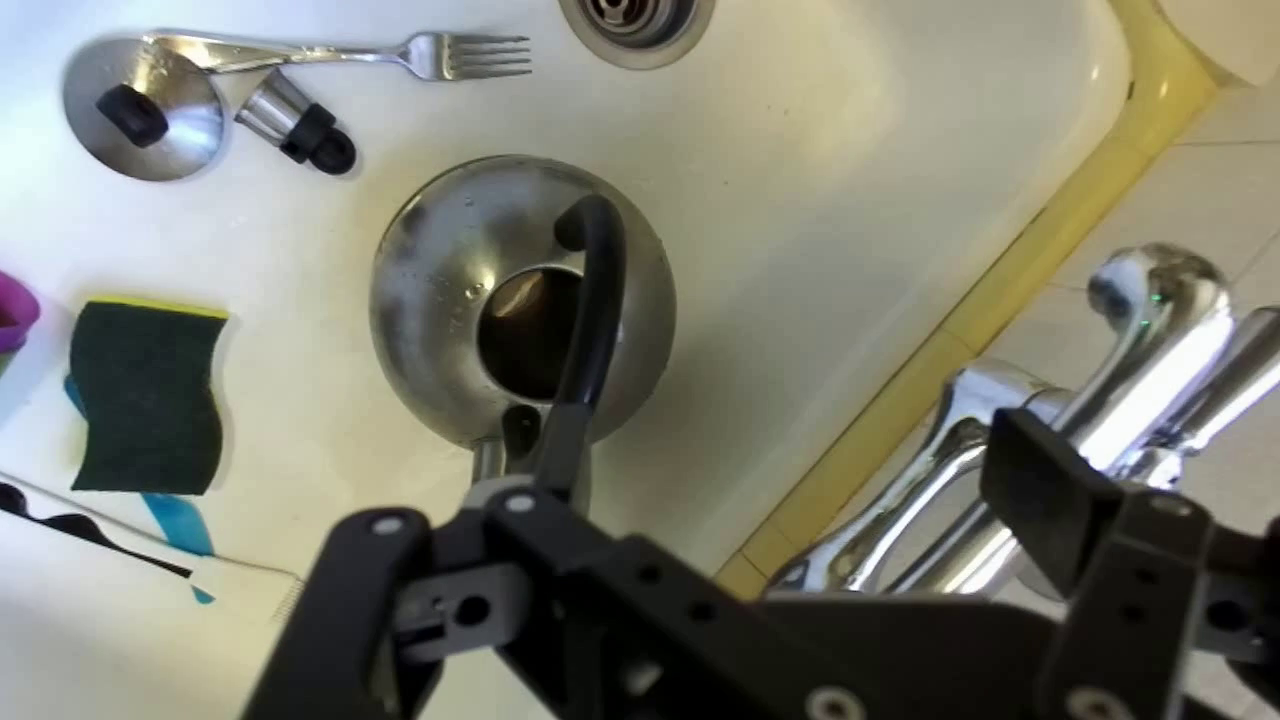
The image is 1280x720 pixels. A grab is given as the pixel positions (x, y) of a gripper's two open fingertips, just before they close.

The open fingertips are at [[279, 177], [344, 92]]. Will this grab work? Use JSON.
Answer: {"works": true}

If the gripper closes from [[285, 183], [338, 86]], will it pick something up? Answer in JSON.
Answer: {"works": true}

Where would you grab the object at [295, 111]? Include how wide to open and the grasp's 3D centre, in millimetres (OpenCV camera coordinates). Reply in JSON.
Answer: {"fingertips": [[278, 168], [335, 94]], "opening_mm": 56, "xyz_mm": [-202, -138, 439]}

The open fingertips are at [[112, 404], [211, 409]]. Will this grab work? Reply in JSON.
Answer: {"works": false, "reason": "too_narrow"}

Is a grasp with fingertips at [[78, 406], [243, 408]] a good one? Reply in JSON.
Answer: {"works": true}

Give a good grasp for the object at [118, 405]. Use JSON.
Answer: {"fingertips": [[68, 391], [239, 398]]}

